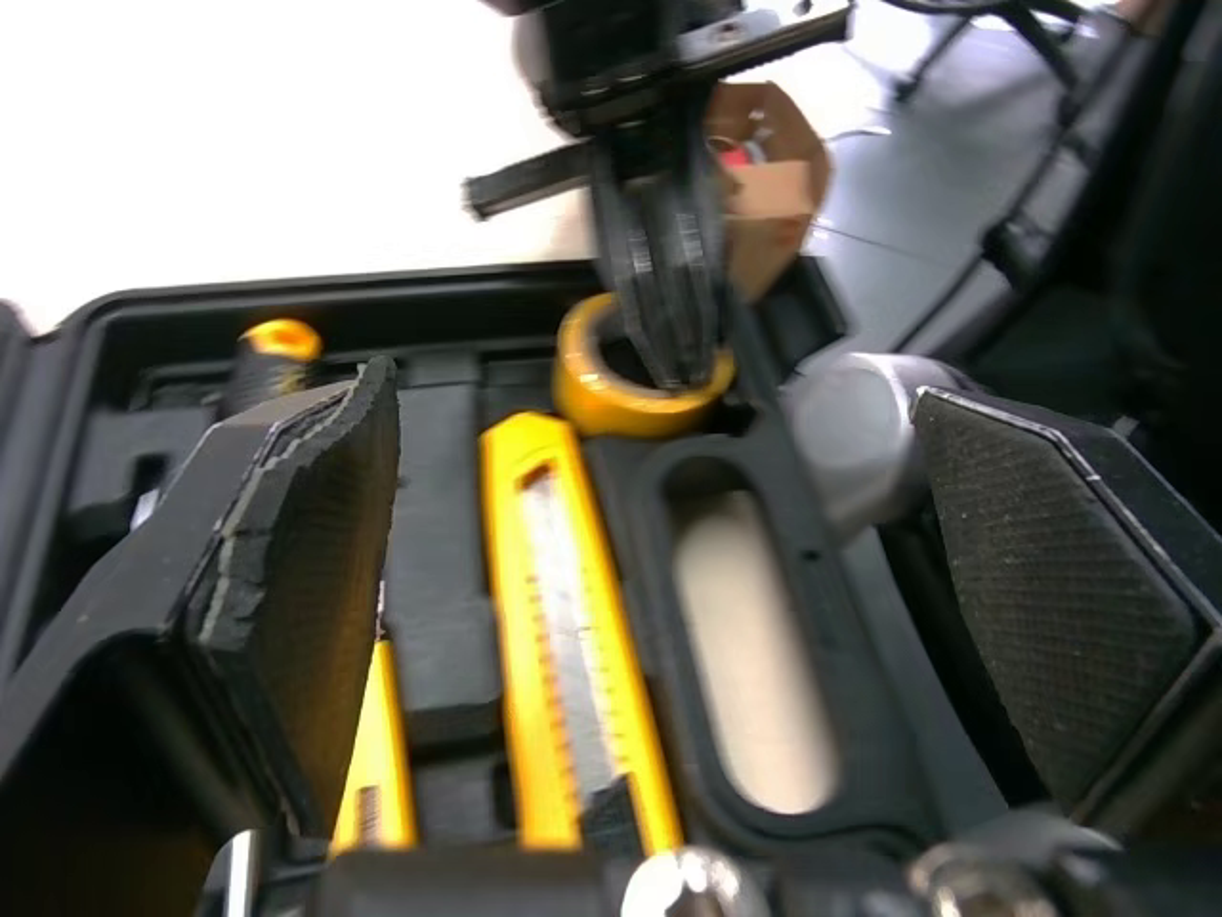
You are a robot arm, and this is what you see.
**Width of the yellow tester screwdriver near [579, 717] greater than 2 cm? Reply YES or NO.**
YES

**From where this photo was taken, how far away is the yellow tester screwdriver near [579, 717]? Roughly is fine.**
18 cm

